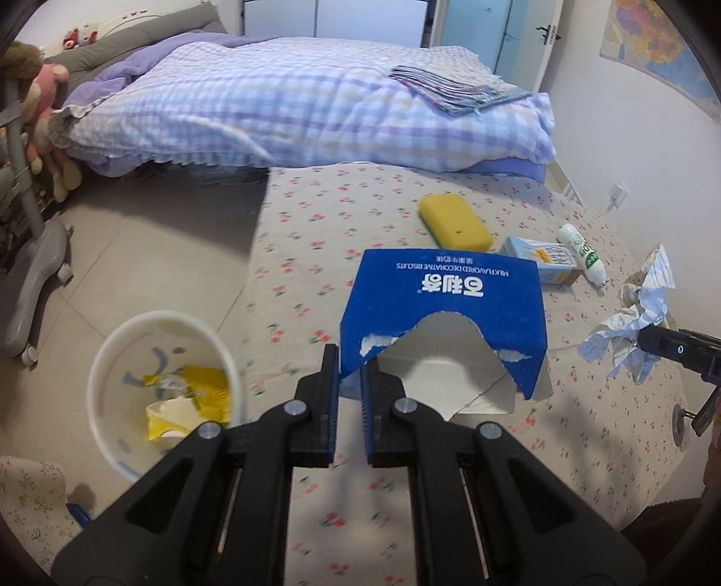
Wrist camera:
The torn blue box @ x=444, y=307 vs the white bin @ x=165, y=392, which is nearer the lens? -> The torn blue box
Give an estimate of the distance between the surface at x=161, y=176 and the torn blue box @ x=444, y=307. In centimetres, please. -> ~122.6 cm
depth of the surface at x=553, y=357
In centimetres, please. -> ~23.3 cm
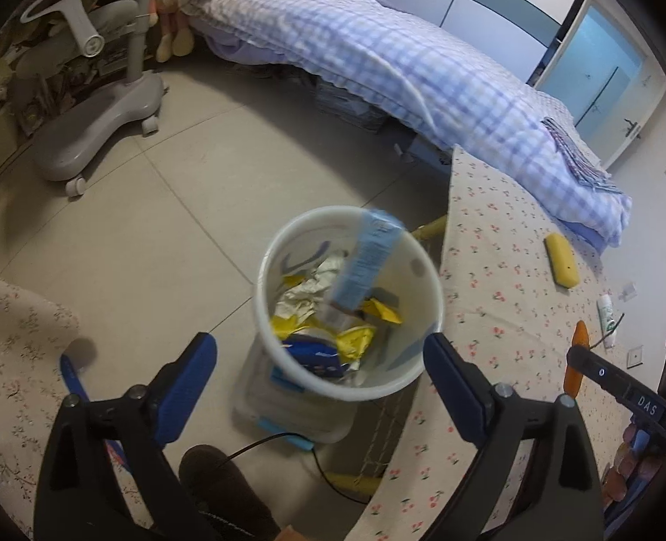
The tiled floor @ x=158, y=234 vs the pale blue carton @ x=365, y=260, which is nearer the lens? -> The pale blue carton
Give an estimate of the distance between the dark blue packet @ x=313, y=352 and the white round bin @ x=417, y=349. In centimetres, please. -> ~10.7 cm
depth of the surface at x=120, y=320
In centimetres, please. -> ~40.8 cm
